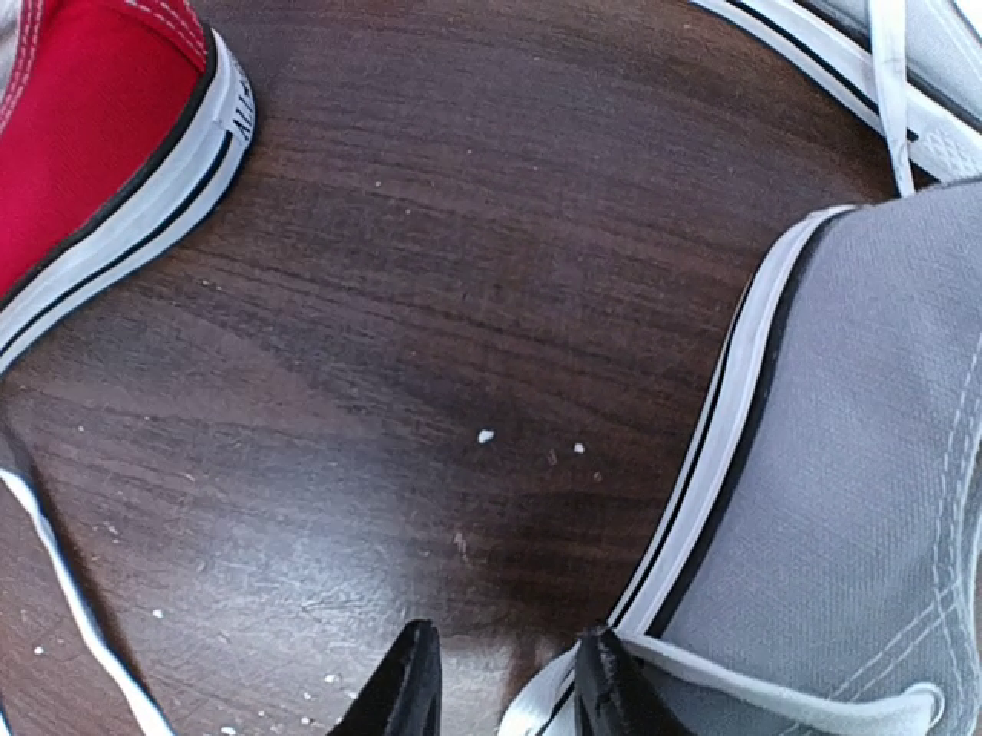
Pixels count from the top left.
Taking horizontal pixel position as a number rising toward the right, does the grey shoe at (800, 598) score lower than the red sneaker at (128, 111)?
no

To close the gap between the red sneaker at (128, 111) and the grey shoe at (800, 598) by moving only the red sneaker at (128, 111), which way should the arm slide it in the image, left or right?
right

